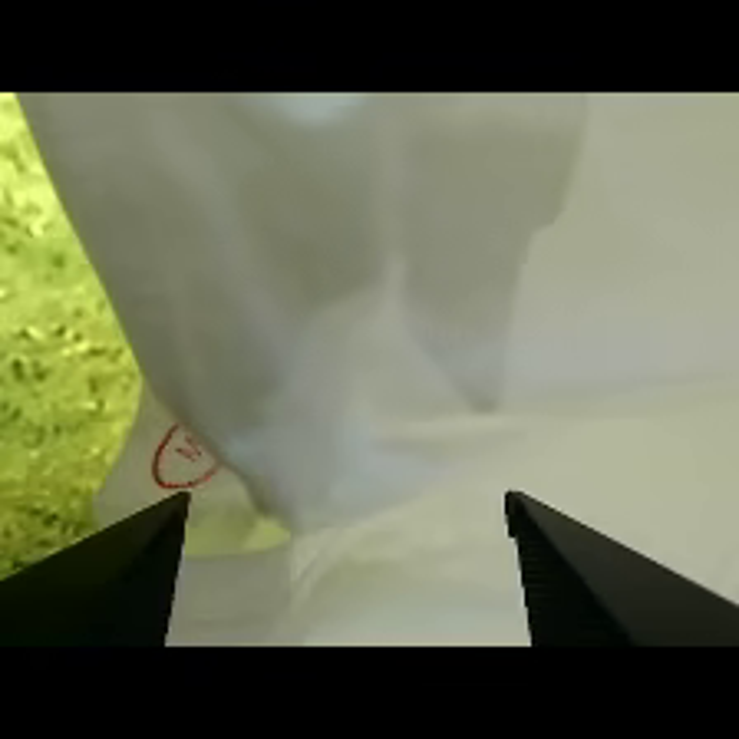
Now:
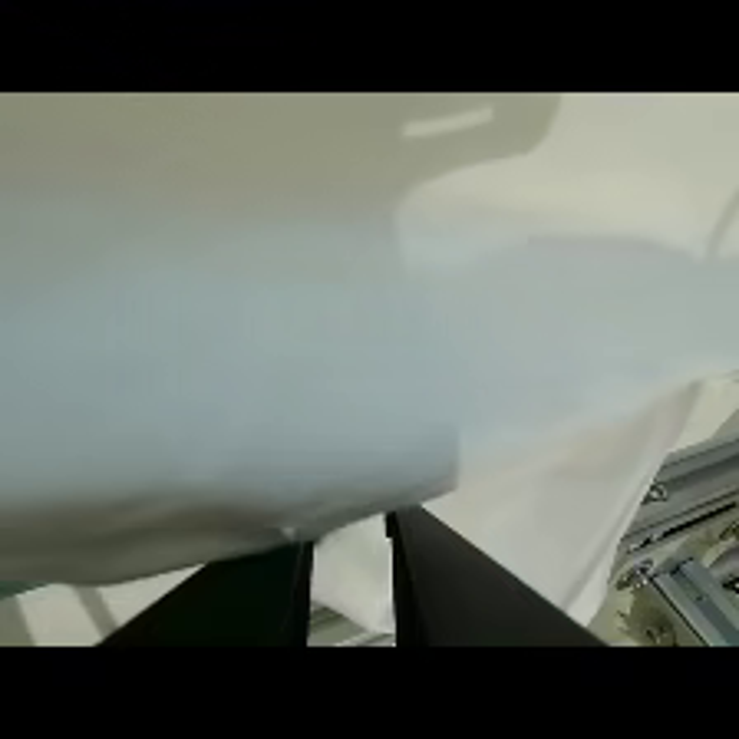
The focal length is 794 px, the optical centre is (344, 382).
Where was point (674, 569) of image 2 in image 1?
out of view
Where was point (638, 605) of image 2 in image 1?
out of view
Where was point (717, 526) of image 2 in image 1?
out of view
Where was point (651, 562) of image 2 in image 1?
out of view
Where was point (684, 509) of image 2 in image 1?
out of view
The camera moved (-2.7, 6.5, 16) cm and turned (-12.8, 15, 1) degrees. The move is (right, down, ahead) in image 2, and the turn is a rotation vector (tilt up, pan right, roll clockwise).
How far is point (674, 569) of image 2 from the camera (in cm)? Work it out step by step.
Same point in image 1: out of view, so can't triangulate
Depth by eye: about 35.5 cm
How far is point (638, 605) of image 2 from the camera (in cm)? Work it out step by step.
Same point in image 1: out of view, so can't triangulate
Depth by eye: about 34.7 cm
